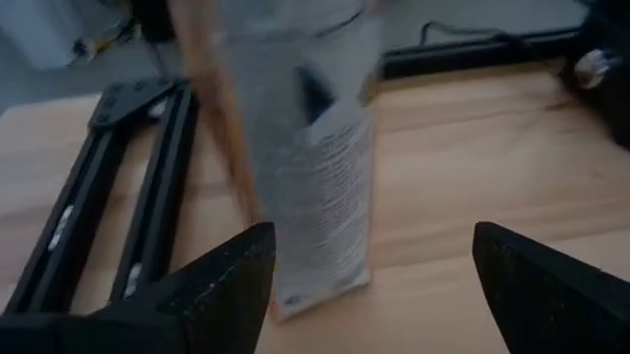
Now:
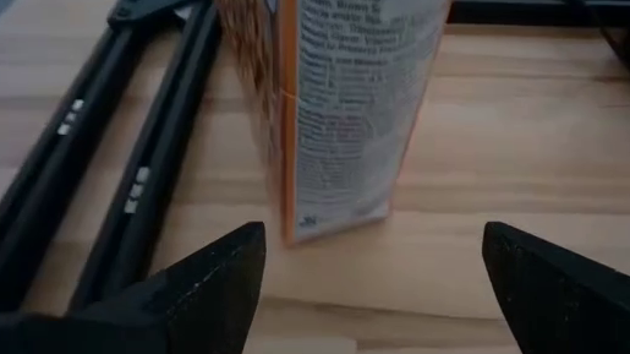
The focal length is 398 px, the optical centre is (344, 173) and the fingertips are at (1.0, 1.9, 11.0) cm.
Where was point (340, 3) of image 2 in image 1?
[274, 133]
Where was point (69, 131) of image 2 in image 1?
[61, 239]
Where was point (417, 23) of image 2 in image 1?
[347, 133]
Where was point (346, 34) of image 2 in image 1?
[286, 154]
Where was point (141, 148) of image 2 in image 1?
[132, 243]
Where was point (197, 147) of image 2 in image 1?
[184, 237]
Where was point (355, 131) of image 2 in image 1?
[314, 226]
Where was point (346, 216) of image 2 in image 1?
[328, 289]
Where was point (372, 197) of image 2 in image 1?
[350, 269]
